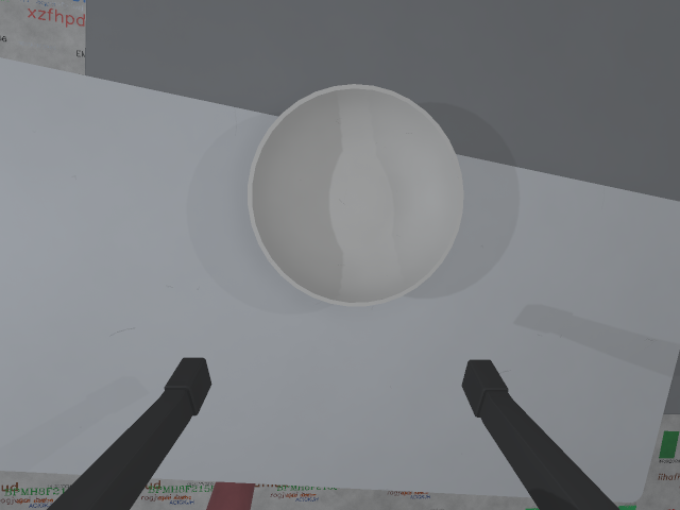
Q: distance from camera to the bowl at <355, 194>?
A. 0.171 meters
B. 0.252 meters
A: B
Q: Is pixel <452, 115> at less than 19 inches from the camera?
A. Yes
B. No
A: A
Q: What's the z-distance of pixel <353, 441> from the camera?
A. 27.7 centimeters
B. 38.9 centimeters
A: A
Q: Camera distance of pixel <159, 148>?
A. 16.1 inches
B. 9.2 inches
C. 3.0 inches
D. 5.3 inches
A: B
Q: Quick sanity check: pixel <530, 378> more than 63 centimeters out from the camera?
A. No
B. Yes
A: A
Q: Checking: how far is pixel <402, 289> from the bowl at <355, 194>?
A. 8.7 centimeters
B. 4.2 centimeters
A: A
